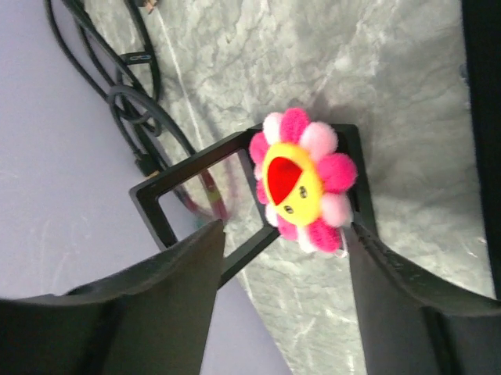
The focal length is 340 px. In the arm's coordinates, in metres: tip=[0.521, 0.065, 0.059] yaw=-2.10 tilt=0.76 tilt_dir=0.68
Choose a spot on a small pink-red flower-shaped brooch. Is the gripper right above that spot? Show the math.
Small pink-red flower-shaped brooch: pixel (304, 173)
Going straight down, the gripper lands at: (303, 216)
Offset right in the image ≈ -0.002 m
Offset up in the image ≈ 0.022 m
Image right, in the arm's axes = (cos(yaw), sin(yaw)) = (cos(-2.10), sin(-2.10)) = (-0.505, -0.863)
Image up, in the arm's axes = (-sin(yaw), cos(yaw)) = (0.863, -0.505)
Move = offset right × image right + offset up × image up = -0.002 × (-0.505, -0.863) + 0.022 × (0.863, -0.505) = (0.020, -0.009) m
New position = tip + move = (0.521, 0.065) + (0.020, -0.009) = (0.541, 0.056) m
Length of the move = √(0.020² + (-0.009)²) = 0.022 m
Lined up (within 0.02 m)? 0.022 ≥ 0.02, so no
